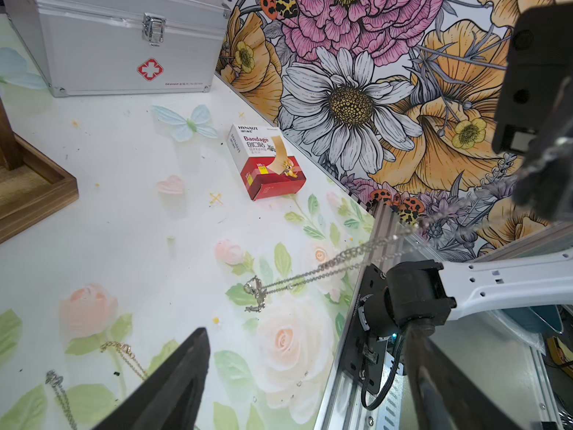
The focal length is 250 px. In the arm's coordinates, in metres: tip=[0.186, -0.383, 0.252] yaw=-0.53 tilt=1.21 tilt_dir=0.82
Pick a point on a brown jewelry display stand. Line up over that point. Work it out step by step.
Brown jewelry display stand: at (19, 188)
Spot straight below the gripper: (188, 390)
Gap right in the picture ~ -0.229 m
Gap up in the picture ~ 0.166 m
Picture right, in the arm's axes = (cos(yaw), sin(yaw)) = (cos(-0.53), sin(-0.53)) = (0.863, -0.506)
Picture up, in the arm's axes = (-sin(yaw), cos(yaw)) = (0.506, 0.863)
Move = gap right * picture right + gap up * picture up = -0.229 * (0.863, -0.506) + 0.166 * (0.506, 0.863) = (-0.114, 0.259) m
New position = tip + move = (0.186, -0.383) + (-0.114, 0.259) = (0.072, -0.124) m
Distance to move = sqrt((-0.114)**2 + 0.259**2) = 0.283 m
Lined up before the move (within 0.02 m)? 0.283 >= 0.02, so no
